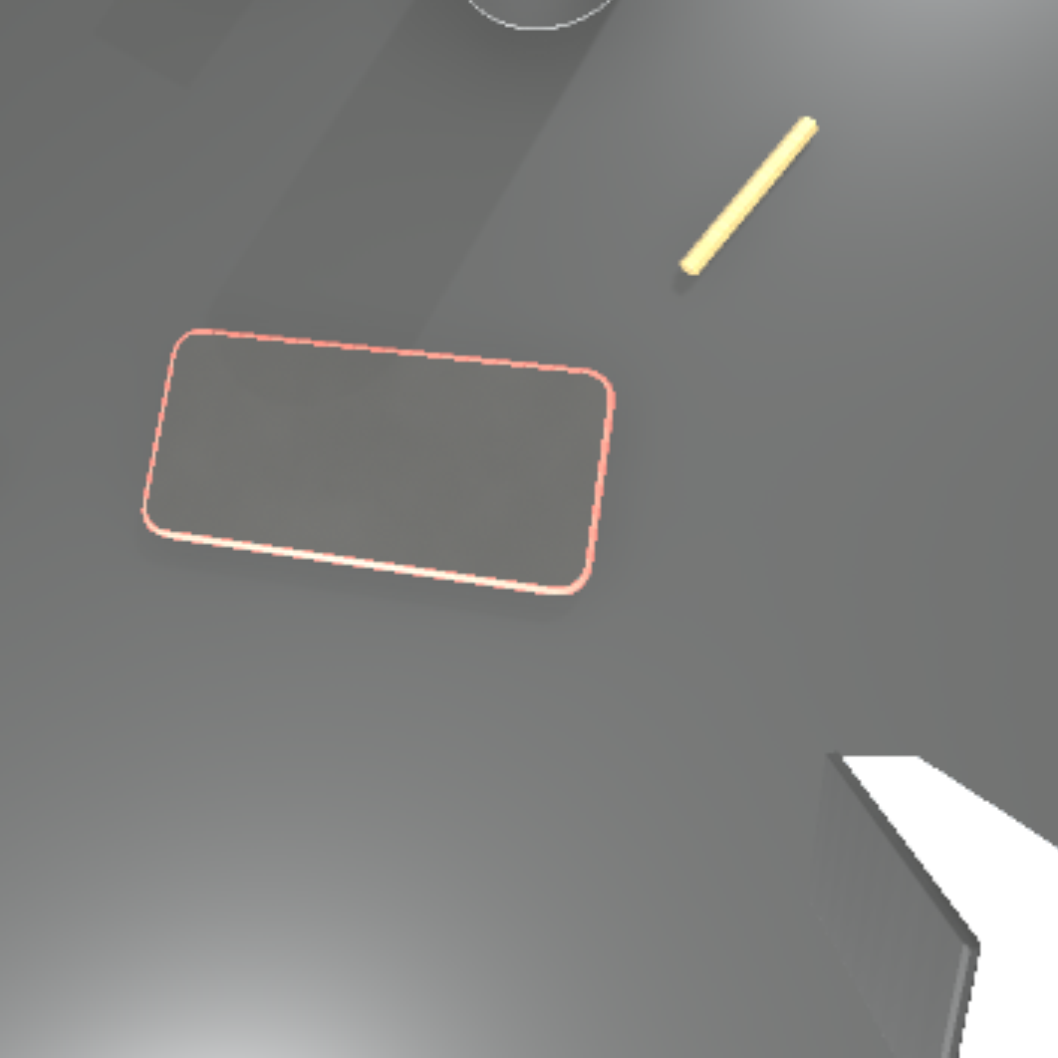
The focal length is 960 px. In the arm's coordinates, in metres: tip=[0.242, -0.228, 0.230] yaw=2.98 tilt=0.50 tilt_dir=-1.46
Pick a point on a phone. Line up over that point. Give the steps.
Phone: pixel (384, 458)
Spot straight below the gripper: (496, 718)
Error right in the image ≈ -0.033 m
Error up in the image ≈ 0.087 m
Image right, in the arm's axes = (cos(yaw), sin(yaw)) = (cos(2.98), sin(2.98)) = (-0.987, 0.161)
Image up, in the arm's axes = (-sin(yaw), cos(yaw)) = (-0.161, -0.987)
Move = error right × image right + error up × image up = -0.033 × (-0.987, 0.161) + 0.087 × (-0.161, -0.987) = (0.019, -0.091) m
New position = tip + move = (0.242, -0.228) + (0.019, -0.091) = (0.261, -0.319) m
Length of the move = √(0.019² + (-0.091)²) = 0.093 m
Lined up before the move (within 0.02 m)? 0.093 ≥ 0.02, so no
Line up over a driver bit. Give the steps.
Driver bit: pixel (748, 195)
Spot straight below the gripper: (496, 718)
Error right in the image ≈ 0.090 m
Error up in the image ≈ 0.169 m
Image right, in the arm's axes = (cos(yaw), sin(yaw)) = (cos(2.98), sin(2.98)) = (-0.987, 0.161)
Image up, in the arm's axes = (-sin(yaw), cos(yaw)) = (-0.161, -0.987)
Move = error right × image right + error up × image up = 0.090 × (-0.987, 0.161) + 0.169 × (-0.161, -0.987) = (-0.116, -0.152) m
New position = tip + move = (0.242, -0.228) + (-0.116, -0.152) = (0.126, -0.380) m
Length of the move = √((-0.116)² + (-0.152)²) = 0.191 m
Lined up before the move (within 0.02 m)? 0.191 ≥ 0.02, so no
